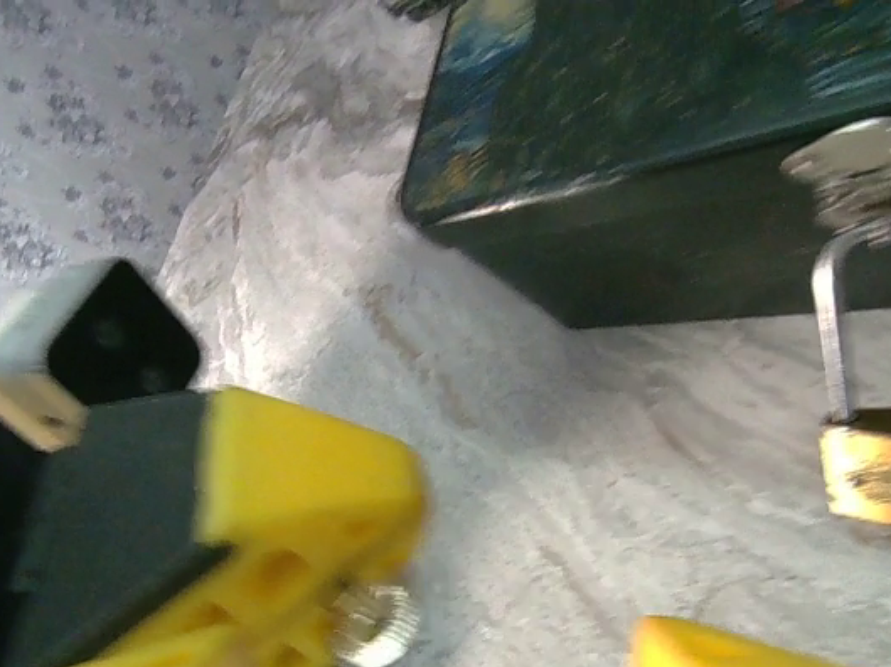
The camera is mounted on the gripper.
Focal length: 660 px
Assess: does a 6 cm forward motion of the gripper leave the fingertips short of the painted box seen at (654, 101)?
[A] No [B] Yes
[B] Yes
For avoiding the painted box seen at (654, 101), which lateral direction is correct for the gripper?
[A] right [B] left
[B] left
